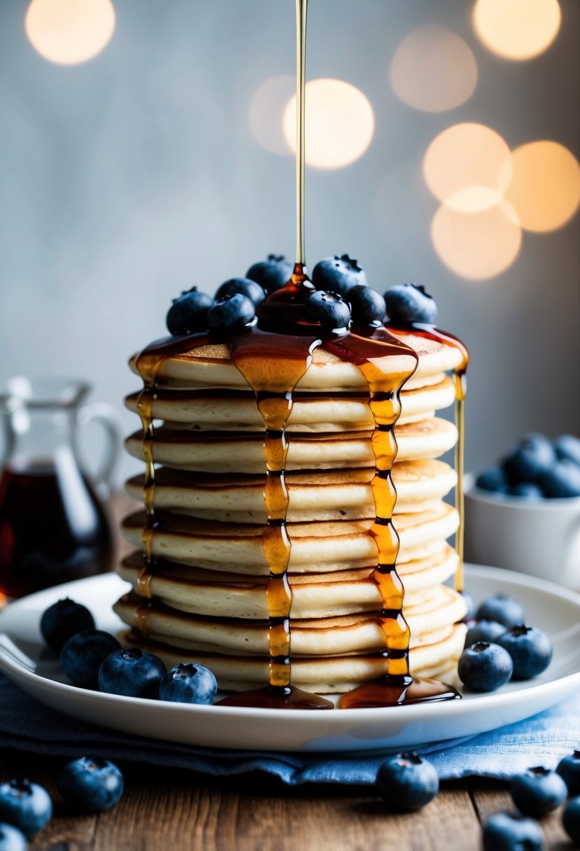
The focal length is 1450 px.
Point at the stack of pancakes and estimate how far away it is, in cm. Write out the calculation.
Position in the image: (322, 523)
Opposite edges: (125, 530), (457, 515)
Size in the image = √((457 − 125)² + (530 − 515)²) = 332 px
Actual size ≈ 9.9 cm
Distance = focal length × actual size / size in the image = 1450 × 9.9 / 332 = 43.2 cm
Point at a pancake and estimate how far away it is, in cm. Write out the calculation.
Position in the image: (302, 629)
Opposite edges: (131, 626), (462, 616)
Size in the image = √((462 − 131)² + (626 − 616)²) = 331 px
Actual size ≈ 9.9 cm
Distance = focal length × actual size / size in the image = 1450 × 9.9 / 331 = 43.4 cm
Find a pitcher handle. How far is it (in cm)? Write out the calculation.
Position in the image: (111, 437)
Opposite edges: (98, 402), (109, 493)
Size in the image = √((109 − 98)² + (493 − 402)²) = 92 px
Actual size ≈ 4.4 cm
Distance = focal length × actual size / size in the image = 1450 × 4.4 / 92 = 69.3 cm
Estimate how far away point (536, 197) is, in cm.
92.3
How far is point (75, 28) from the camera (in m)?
0.906
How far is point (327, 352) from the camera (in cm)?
42.6
